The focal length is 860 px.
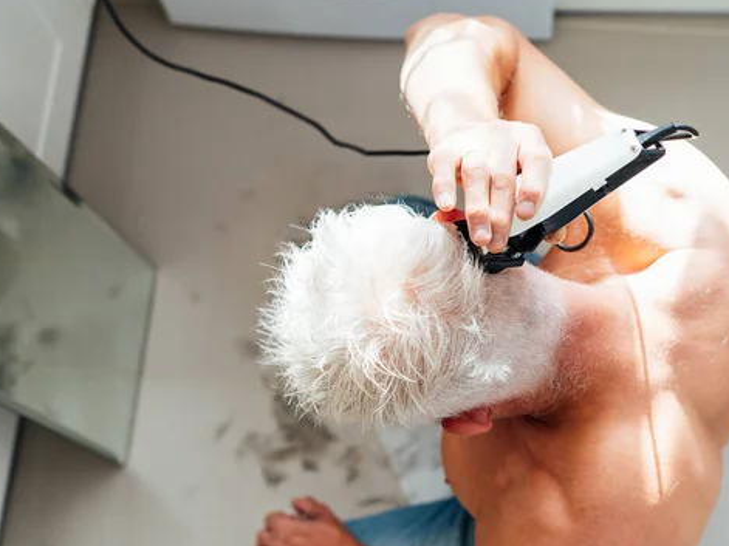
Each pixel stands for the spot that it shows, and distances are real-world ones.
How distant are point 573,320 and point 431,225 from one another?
0.17 meters

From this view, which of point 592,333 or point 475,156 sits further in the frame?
point 592,333

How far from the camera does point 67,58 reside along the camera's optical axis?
1.37 m

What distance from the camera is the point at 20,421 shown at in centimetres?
131

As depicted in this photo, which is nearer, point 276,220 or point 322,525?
point 322,525

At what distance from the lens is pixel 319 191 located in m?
1.37

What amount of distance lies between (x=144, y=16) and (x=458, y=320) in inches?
42.7

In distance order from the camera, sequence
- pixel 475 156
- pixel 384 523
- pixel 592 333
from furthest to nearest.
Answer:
pixel 384 523 > pixel 592 333 > pixel 475 156

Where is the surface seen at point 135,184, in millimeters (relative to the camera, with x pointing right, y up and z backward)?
(-370, 142, -1398)

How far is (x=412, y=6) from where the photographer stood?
1274mm

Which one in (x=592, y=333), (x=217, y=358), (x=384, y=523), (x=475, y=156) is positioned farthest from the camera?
(x=217, y=358)

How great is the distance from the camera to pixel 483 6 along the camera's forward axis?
4.13 ft

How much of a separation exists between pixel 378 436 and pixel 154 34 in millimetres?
768

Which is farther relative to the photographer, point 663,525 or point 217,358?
point 217,358

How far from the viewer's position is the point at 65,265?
1117 mm

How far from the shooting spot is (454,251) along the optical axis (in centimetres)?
57

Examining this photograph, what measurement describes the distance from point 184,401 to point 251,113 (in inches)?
18.8

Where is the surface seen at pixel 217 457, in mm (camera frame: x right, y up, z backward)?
(-217, -272, -1270)

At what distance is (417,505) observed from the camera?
3.72ft

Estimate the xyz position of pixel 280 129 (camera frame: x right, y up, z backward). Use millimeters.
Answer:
(-136, 234, -1401)

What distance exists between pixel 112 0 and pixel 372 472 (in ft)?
2.94

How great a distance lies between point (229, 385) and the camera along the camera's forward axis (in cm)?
130

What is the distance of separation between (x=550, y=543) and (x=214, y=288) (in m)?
0.75
